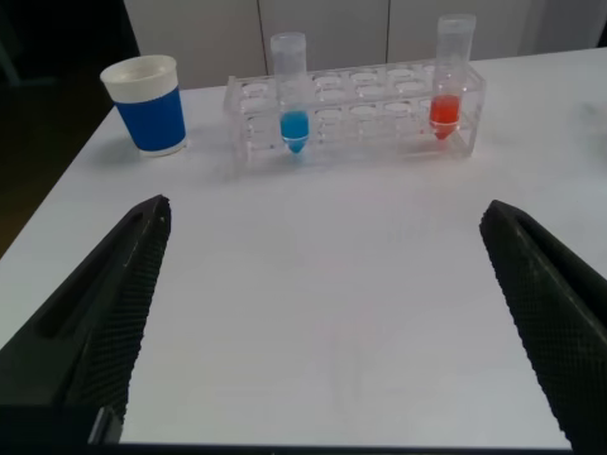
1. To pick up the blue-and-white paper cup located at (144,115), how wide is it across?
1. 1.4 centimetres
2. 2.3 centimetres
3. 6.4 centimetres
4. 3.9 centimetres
3
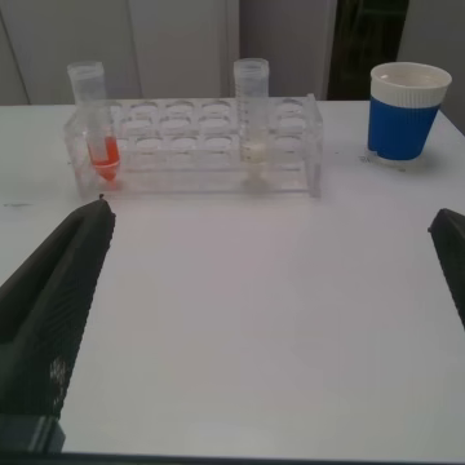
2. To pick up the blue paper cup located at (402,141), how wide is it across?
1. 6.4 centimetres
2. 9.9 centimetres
1
